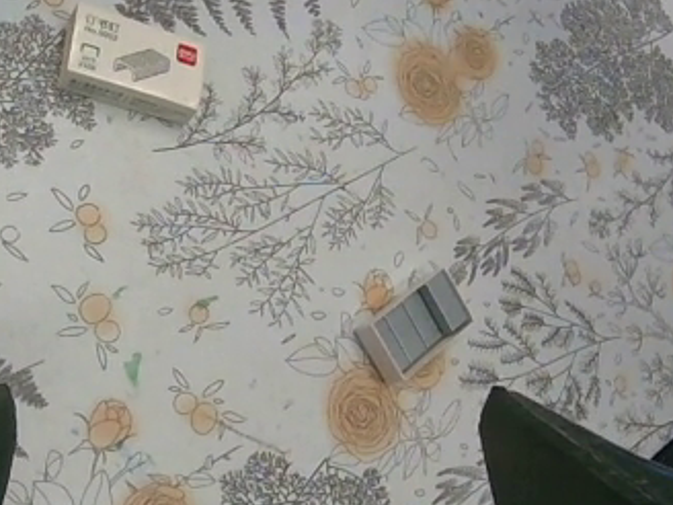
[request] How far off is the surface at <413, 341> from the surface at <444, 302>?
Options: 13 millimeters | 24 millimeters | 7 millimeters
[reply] 24 millimeters
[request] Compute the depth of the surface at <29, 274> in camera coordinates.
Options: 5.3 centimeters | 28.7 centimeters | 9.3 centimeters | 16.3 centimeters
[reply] 28.7 centimeters
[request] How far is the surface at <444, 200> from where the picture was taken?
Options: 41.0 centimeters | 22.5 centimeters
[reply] 41.0 centimeters
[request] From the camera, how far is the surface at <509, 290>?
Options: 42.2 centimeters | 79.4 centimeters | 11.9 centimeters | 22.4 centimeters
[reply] 42.2 centimeters
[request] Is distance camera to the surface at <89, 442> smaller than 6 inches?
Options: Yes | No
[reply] No
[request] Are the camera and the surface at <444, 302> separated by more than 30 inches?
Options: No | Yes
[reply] No
